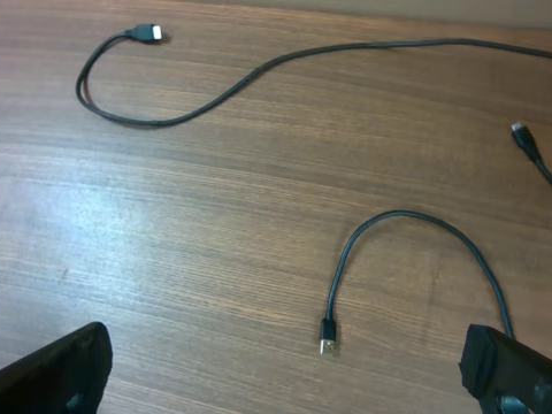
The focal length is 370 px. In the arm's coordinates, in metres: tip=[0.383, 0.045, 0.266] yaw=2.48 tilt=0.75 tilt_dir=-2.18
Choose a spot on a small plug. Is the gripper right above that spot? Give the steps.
Small plug: at (327, 322)
Where the gripper would land: (306, 333)
Error right in the picture ~ 0.020 m
Error up in the picture ~ 0.010 m
Picture right, in the arm's axes = (cos(yaw), sin(yaw)) = (cos(2.48), sin(2.48)) = (-0.789, 0.614)
Picture up, in the arm's axes = (-sin(yaw), cos(yaw)) = (-0.614, -0.789)
Move = error right * picture right + error up * picture up = 0.020 * (-0.789, 0.614) + 0.010 * (-0.614, -0.789) = (-0.022, 0.004) m
Target = tip + move = (0.383, 0.045) + (-0.022, 0.004) = (0.361, 0.049) m
Distance to move = sqrt((-0.022)**2 + 0.004**2) = 0.022 m
Lined up (within 0.02 m)? 0.022 >= 0.02, so no
